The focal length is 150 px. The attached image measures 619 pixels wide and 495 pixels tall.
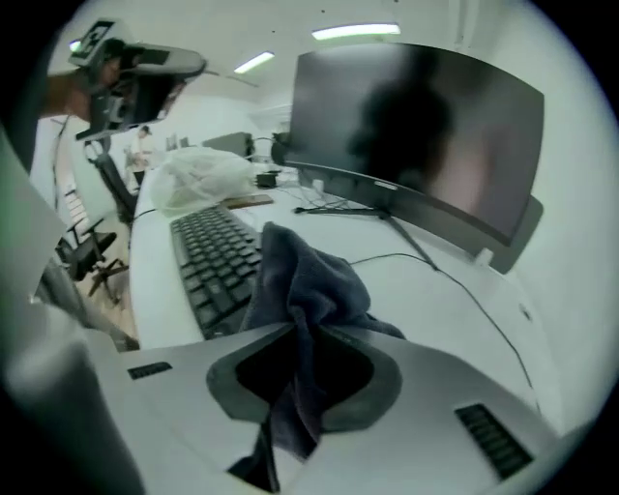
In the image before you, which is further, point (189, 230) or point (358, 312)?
point (189, 230)

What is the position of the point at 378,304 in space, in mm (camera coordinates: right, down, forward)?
(89, 72, 171)

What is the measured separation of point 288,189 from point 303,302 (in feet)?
1.800

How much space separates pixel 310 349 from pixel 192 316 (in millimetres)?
131

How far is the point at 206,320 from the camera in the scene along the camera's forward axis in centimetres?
11.2

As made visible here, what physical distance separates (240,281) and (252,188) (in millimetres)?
445

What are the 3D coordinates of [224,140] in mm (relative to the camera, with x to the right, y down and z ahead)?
(-540, -689, 729)

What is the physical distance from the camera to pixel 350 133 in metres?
0.282

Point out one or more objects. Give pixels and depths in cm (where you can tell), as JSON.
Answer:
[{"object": "keyboard", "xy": [216, 258], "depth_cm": 17.5}, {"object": "cloth", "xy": [308, 280]}]

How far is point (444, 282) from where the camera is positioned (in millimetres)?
206

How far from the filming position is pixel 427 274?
0.223m

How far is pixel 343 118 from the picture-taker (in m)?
0.272

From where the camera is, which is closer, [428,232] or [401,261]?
[401,261]

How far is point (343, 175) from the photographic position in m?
0.339

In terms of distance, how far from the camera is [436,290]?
0.192m

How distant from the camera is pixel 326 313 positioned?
103 mm

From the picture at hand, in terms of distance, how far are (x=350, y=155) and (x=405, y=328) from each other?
0.357 meters

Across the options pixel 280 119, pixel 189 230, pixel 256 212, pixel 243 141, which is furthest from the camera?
pixel 280 119
